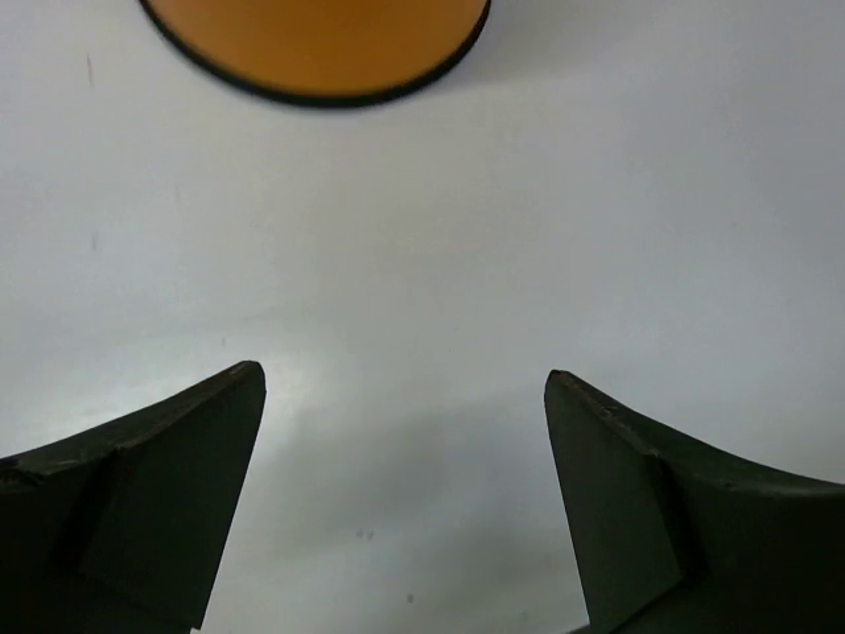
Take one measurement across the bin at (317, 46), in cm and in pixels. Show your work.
Physical span ≈ 17.1 cm
Edge pixels: (184, 53), (466, 53)
Span in the image = 466 - 184 = 282 px
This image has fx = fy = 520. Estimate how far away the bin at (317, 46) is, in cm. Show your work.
Depth = focal length * physical span / span in the image = 520 * 17.1 / 282 = 31.5 cm
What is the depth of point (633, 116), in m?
0.35
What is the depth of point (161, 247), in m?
0.28
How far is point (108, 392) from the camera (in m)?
0.26
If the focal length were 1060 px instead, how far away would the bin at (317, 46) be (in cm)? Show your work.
Depth = focal length * physical span / span in the image = 1060 * 17.1 / 282 = 64.3 cm
